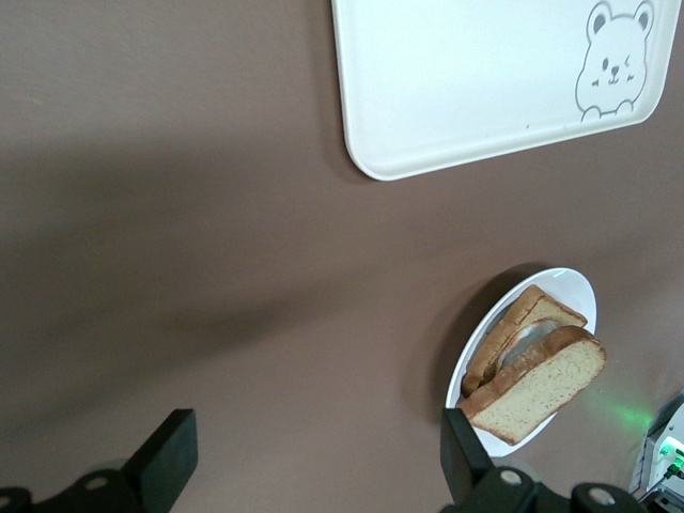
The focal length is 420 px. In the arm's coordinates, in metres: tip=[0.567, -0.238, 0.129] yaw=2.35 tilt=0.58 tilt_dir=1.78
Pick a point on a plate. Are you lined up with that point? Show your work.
Plate: pixel (563, 283)
Going straight down, the gripper lands at: (231, 291)
Gap right in the image ≈ 0.324 m
Gap up in the image ≈ -0.065 m
Image right, in the arm's axes = (cos(yaw), sin(yaw)) = (cos(2.35), sin(2.35)) = (-0.703, 0.711)
Image up, in the arm's axes = (-sin(yaw), cos(yaw)) = (-0.711, -0.703)
Move = gap right × image right + gap up × image up = 0.324 × (-0.703, 0.711) + (-0.065) × (-0.711, -0.703) = (-0.182, 0.276) m
Target = tip + move = (0.567, -0.238) + (-0.182, 0.276) = (0.385, 0.038) m
Length of the move = √((-0.182)² + 0.276²) = 0.331 m
Lined up (within 0.02 m)? 0.331 ≥ 0.02, so no
